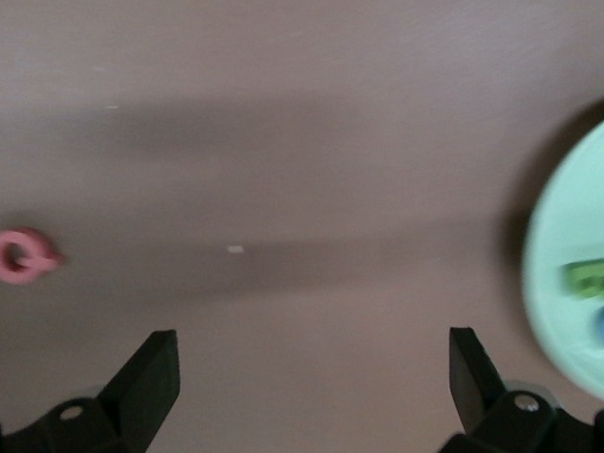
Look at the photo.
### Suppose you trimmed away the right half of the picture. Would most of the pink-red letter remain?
Yes

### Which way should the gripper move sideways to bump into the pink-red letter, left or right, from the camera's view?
Left

